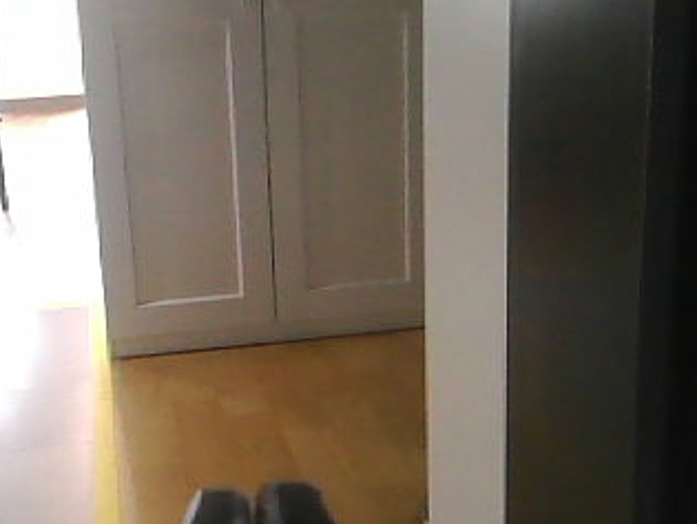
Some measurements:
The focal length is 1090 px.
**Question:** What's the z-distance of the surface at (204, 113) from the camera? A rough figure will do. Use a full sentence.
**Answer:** The depth at the surface at (204, 113) is 237 cm.

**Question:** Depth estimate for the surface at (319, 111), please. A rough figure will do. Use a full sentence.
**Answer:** Along the camera's viewing axis, the surface at (319, 111) is 243 cm out.

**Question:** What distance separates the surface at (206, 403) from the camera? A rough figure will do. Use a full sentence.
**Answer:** The surface at (206, 403) appears at a camera distance of 222 cm.

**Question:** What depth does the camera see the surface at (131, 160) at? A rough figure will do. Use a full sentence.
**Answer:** The distance from the camera to the surface at (131, 160) is 236 cm.

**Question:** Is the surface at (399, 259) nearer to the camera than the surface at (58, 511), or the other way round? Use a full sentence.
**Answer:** In the comparison between the surface at (58, 511) and the surface at (399, 259), the closer to the camera is the surface at (58, 511).

